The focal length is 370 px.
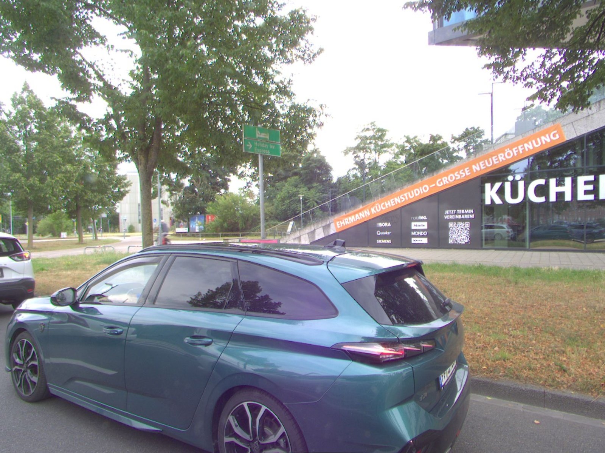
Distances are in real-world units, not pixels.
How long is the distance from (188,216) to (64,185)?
91.3 ft

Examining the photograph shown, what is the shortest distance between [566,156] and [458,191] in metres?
13.5

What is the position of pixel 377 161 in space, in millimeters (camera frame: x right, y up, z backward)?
(11124, 9155, -54149)

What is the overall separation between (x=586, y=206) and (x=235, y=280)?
16354 mm

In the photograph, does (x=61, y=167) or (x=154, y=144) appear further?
(x=61, y=167)

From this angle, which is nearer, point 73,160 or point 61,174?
point 61,174

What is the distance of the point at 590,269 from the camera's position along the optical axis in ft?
34.8

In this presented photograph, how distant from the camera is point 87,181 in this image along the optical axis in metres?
35.9

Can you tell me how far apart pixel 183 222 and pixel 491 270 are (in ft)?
197

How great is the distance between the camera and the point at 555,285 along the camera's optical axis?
7.86 metres

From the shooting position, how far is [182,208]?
201 ft

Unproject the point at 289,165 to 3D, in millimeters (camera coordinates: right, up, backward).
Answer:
(-296, 1424, -9062)

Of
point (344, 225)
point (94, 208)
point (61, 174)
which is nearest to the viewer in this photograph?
point (344, 225)

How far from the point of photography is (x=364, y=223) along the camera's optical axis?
68.2 feet

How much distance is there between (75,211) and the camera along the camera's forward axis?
38653 mm

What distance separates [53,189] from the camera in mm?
27625

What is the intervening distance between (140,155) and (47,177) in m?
27.2

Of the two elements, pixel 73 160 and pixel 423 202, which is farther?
pixel 73 160

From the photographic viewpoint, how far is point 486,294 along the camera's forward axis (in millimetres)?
7245

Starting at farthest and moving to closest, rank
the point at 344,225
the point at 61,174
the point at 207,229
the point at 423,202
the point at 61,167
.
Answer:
the point at 207,229 → the point at 61,167 → the point at 61,174 → the point at 344,225 → the point at 423,202

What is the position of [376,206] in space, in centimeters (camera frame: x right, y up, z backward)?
(409, 107, -2034)

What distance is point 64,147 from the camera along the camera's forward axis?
1177 inches

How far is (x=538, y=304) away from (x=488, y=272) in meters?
3.36
